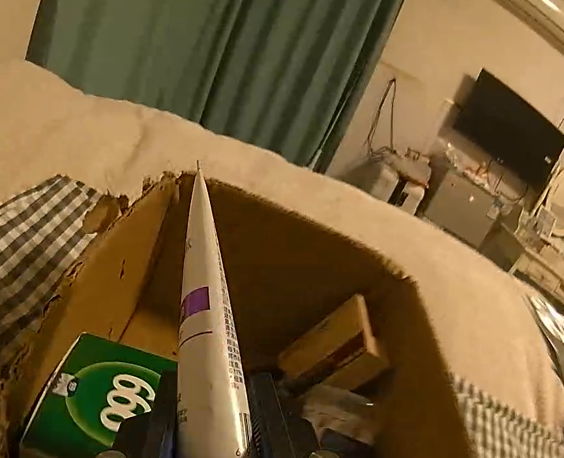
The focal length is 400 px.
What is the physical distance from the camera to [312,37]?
2.186 meters

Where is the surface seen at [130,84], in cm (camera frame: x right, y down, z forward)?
(-58.2, -60.0, 146.0)

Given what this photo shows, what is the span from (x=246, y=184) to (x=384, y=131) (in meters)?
1.883

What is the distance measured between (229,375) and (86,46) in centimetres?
127.5

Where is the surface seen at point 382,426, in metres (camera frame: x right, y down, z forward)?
(0.075, 0.133, 0.249)

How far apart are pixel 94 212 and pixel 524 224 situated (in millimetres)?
2484

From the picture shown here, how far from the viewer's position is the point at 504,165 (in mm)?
2187

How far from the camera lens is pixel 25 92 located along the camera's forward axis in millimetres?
593

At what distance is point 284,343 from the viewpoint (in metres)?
0.360

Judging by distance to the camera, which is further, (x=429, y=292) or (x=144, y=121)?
(x=144, y=121)

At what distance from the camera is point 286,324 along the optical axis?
0.353 metres

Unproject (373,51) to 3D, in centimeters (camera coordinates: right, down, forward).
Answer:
(55.7, -103.5, 213.5)

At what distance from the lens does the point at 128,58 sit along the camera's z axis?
4.435 ft

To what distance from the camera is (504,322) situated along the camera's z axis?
0.609 meters

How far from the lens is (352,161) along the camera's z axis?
2359 mm

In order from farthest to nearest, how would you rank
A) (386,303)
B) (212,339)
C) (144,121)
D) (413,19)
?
(413,19) → (144,121) → (386,303) → (212,339)

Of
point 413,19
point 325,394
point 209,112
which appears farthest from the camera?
point 209,112

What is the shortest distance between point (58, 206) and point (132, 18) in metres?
1.181

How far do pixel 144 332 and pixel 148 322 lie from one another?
13 millimetres

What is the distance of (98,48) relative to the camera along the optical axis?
3.687ft

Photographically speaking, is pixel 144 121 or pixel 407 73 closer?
pixel 144 121

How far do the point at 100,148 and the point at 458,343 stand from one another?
572 mm

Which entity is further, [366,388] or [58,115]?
[58,115]
